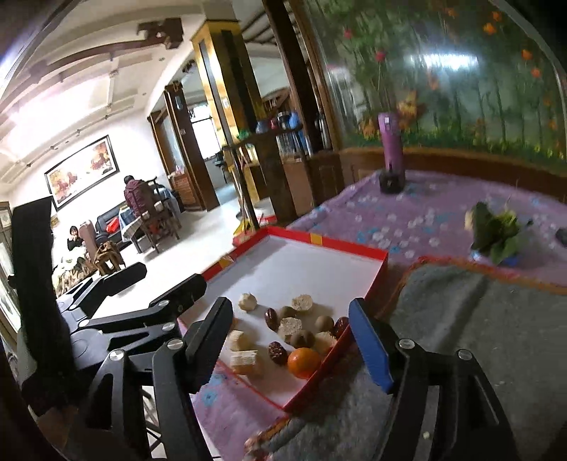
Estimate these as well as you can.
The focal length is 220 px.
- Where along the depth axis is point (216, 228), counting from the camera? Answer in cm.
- 287.6cm
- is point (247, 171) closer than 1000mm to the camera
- no
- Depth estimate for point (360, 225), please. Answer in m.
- 0.465m
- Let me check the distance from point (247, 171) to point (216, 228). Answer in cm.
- 103.5cm
